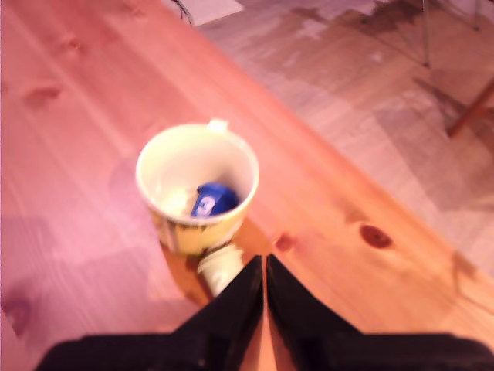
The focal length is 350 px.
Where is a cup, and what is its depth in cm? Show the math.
Location: (193, 154)
Endpoints: (177, 126), (226, 242)
Size in pixels = √((226 - 177)² + (242 - 126)²) = 126 px
Physical size ≈ 9.2 cm
Distance from the camera = focal length × physical size / size in pixels = 350 × 9.2 / 126 = 25.6 cm
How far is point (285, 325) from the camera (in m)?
0.082
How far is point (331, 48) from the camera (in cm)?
168.6
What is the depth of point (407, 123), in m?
1.469
